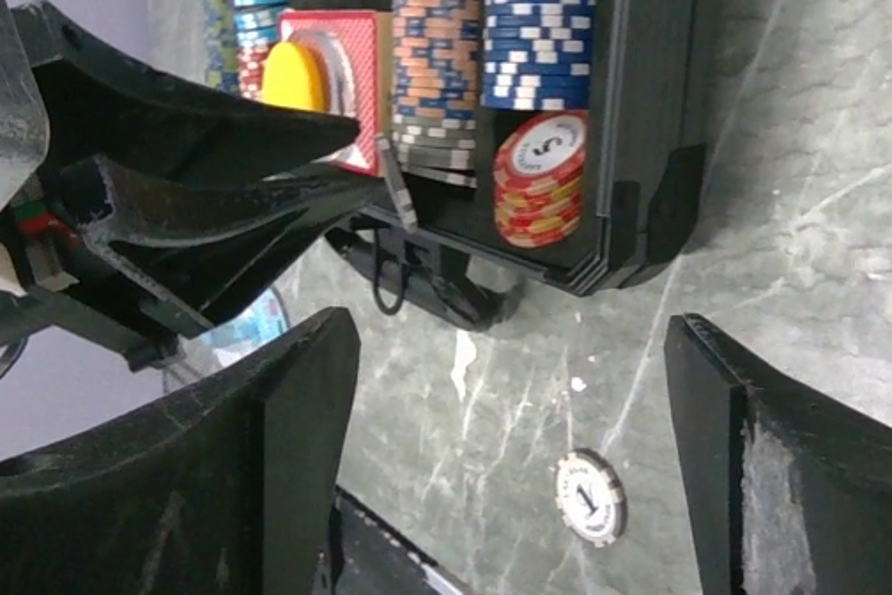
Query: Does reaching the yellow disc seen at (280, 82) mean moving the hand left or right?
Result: Left.
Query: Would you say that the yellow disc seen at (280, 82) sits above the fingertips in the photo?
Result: Yes.
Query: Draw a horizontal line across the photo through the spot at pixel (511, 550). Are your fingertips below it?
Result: No.
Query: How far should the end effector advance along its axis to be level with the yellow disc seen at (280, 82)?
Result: 176 mm.
